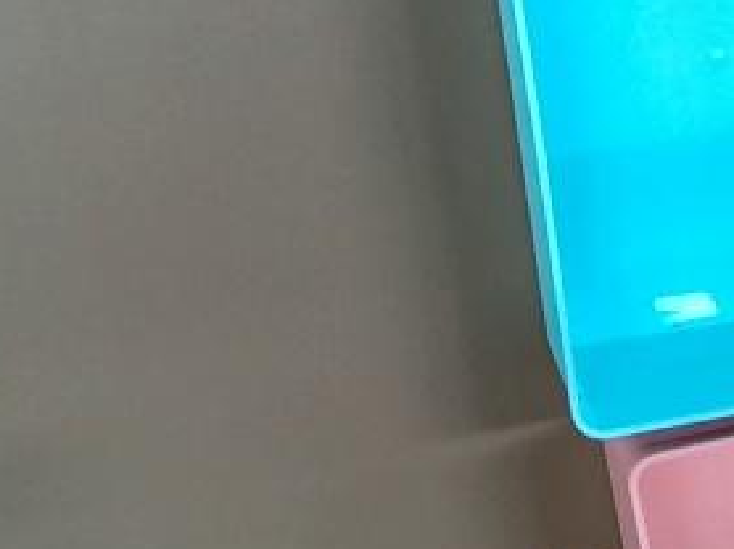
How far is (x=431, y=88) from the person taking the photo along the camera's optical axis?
1.810 feet

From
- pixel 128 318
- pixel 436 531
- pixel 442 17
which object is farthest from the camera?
pixel 436 531

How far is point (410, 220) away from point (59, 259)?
0.649 feet

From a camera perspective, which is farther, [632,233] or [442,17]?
[632,233]

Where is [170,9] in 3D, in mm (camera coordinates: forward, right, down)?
(535, -105, -142)

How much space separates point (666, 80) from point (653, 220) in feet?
0.26

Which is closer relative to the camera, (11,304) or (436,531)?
(11,304)

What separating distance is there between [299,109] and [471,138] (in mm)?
95

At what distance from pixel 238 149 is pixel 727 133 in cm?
26.8

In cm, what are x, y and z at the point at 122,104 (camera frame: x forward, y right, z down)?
(54.7, -13.3, -9.3)

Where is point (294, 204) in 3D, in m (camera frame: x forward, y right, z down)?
(0.565, -0.041, -0.039)

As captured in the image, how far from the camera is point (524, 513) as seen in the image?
2.024ft

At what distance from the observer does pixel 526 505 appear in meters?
0.61

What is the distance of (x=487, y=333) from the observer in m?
0.59

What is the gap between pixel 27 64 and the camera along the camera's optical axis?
1.769 feet

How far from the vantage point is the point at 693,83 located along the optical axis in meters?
0.56

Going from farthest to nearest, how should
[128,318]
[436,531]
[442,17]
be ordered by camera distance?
[436,531], [128,318], [442,17]

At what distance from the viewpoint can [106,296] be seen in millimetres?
574

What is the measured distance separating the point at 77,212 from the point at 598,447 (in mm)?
327

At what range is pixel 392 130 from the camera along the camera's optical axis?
0.56m

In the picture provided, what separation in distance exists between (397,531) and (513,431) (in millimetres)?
92

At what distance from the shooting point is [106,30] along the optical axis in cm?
53.7
